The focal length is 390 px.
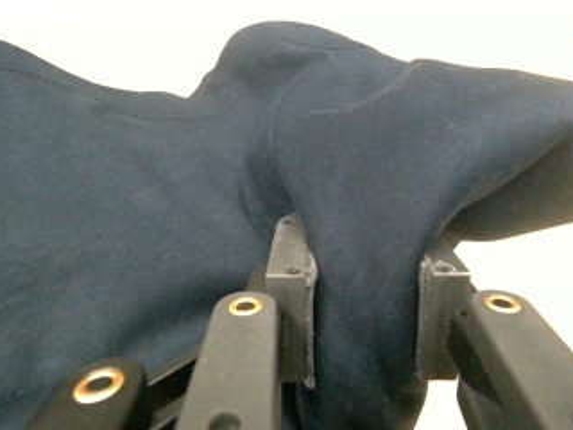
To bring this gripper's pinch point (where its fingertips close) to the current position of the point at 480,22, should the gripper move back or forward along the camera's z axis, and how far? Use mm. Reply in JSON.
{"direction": "forward", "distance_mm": 190}

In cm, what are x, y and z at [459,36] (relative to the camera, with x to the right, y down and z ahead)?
(13.4, -13.8, 29.1)

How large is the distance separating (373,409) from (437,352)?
19 millimetres

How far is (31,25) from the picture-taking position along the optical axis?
30.4cm

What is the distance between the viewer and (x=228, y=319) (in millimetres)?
65

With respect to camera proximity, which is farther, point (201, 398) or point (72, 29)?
point (72, 29)

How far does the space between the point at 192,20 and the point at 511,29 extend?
252 millimetres

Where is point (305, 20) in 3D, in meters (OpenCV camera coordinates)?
(0.015, -0.153, 0.305)

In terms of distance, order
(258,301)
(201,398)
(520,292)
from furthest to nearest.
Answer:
(520,292)
(258,301)
(201,398)

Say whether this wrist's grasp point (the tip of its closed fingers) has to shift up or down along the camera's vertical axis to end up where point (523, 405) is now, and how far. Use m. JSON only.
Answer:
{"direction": "down", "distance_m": 0.016}

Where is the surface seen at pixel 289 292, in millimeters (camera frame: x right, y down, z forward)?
(1, 15, 76)

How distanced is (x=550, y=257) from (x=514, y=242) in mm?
18

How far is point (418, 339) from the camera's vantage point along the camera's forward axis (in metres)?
0.077

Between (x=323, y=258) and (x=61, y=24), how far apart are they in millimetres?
323

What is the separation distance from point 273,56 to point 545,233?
0.162 metres

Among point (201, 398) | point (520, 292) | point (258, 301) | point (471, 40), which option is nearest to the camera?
point (201, 398)

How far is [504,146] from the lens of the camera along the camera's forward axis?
0.071m

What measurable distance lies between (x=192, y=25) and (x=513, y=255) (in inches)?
10.80

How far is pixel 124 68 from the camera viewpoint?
27.4cm

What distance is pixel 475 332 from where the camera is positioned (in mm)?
60

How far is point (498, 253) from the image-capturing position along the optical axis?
186 millimetres

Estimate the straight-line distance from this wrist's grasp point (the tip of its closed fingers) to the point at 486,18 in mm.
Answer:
293

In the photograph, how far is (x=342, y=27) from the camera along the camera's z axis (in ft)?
0.980

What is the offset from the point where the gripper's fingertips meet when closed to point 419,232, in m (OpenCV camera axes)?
(0.008, -0.003, -0.037)

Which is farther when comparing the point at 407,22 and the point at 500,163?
the point at 407,22

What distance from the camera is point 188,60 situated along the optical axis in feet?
0.913

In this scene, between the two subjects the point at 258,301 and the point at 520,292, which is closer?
the point at 258,301
